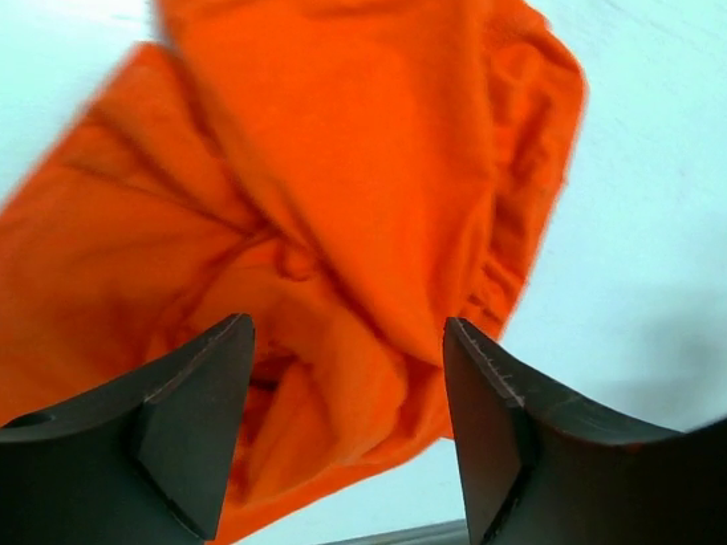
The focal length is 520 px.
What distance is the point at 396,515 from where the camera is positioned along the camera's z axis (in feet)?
1.227

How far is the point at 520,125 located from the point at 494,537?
10.68 inches

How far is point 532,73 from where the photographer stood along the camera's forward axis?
12.01 inches

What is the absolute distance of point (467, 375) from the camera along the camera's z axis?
110mm

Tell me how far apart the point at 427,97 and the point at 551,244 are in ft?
0.463

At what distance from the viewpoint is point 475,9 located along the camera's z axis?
0.272 metres

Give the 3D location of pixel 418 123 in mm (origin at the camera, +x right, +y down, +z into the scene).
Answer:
(30, -82, 286)

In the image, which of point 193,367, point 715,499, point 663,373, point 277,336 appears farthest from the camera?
point 663,373

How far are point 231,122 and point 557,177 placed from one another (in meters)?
0.210

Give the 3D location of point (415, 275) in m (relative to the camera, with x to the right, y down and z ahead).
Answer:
(0.030, 0.001, 0.298)

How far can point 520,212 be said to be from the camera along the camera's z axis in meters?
0.329

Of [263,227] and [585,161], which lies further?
[585,161]

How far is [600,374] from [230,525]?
12.00 inches

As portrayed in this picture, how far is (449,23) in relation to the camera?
0.271 metres

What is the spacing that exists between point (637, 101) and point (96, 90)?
1.080 feet

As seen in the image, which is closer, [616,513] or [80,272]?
[616,513]

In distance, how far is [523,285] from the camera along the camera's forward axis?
1.150 feet

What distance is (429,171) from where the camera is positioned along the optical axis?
29.6cm

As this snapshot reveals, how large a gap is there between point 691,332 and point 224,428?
0.473 metres

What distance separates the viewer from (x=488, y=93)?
0.293 metres

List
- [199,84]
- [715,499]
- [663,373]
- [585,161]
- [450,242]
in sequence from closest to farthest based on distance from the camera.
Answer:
1. [715,499]
2. [199,84]
3. [450,242]
4. [585,161]
5. [663,373]

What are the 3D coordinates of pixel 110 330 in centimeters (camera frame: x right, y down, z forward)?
(-12.3, 2.8, 25.2)

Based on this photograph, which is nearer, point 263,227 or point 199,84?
point 199,84
